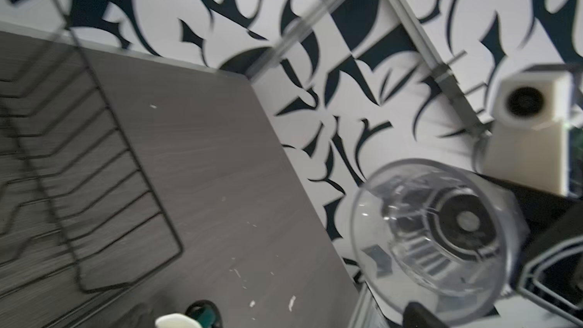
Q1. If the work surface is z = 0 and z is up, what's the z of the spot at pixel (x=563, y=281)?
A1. It's 39.2 cm up.

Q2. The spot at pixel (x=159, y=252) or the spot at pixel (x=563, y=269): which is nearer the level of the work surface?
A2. The spot at pixel (x=159, y=252) is lower.

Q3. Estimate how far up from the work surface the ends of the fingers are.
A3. The tips are 30.1 cm up.

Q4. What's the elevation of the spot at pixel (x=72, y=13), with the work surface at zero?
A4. Its height is 2.0 cm.

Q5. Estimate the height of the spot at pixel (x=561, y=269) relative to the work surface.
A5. Its height is 39.3 cm.

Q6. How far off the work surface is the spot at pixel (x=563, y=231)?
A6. Its height is 40.2 cm.

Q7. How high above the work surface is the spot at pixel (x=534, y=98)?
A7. It's 43.4 cm up.

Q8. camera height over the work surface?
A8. The camera is at 37.2 cm.

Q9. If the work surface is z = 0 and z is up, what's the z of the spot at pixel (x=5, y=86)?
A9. It's 0.0 cm up.

